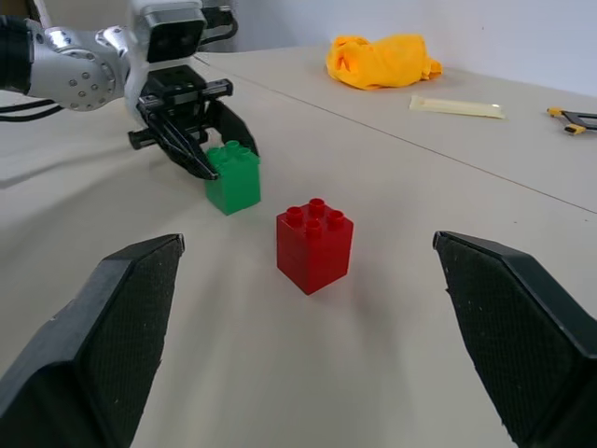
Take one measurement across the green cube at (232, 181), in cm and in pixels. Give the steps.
Real span ≈ 5.5 cm
Opposite edges: (232, 141), (232, 213)
Apparent span = 213 − 141 = 72 px
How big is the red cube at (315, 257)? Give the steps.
Real span ≈ 5.3 cm
Opposite edges: (315, 199), (315, 290)
Apparent span = 290 − 199 = 91 px
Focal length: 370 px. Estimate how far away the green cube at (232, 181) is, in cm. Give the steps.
Depth = focal length × real span / apparent span = 370 × 5.5 / 72 = 28.3 cm
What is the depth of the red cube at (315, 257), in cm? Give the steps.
Depth = focal length × real span / apparent span = 370 × 5.3 / 91 = 21.5 cm
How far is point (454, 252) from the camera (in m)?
0.094
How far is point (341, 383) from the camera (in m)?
0.166
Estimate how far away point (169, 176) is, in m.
0.333
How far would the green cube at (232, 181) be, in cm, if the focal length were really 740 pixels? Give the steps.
Depth = focal length × real span / apparent span = 740 × 5.5 / 72 = 56.5 cm
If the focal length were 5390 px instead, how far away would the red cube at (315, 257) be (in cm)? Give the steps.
Depth = focal length × real span / apparent span = 5390 × 5.3 / 91 = 313.9 cm
